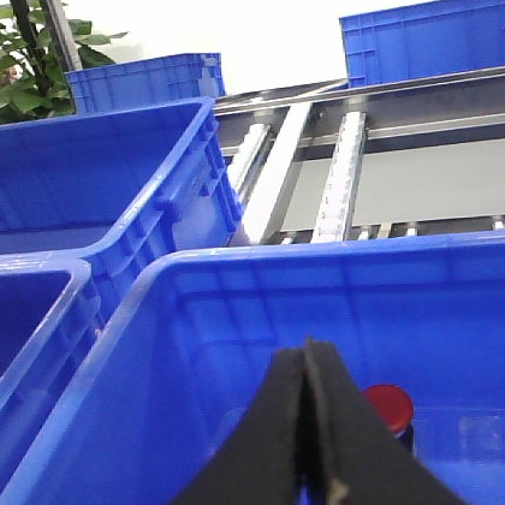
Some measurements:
Input: Aligning with the red button at pixel x=388, y=399. Lateral correction? Vertical correction? Reply in plain English.
Output: 5.9 centimeters right and 17.2 centimeters down in the gripper's own frame.
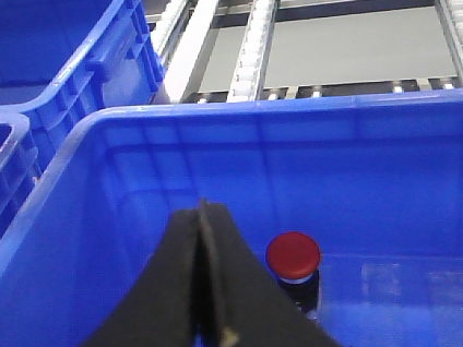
Input: Aligning with the red button at pixel x=293, y=255. Lateral correction? Vertical correction? Reply in plain English.
Output: 7.0 centimeters right and 16.8 centimeters down in the gripper's own frame.
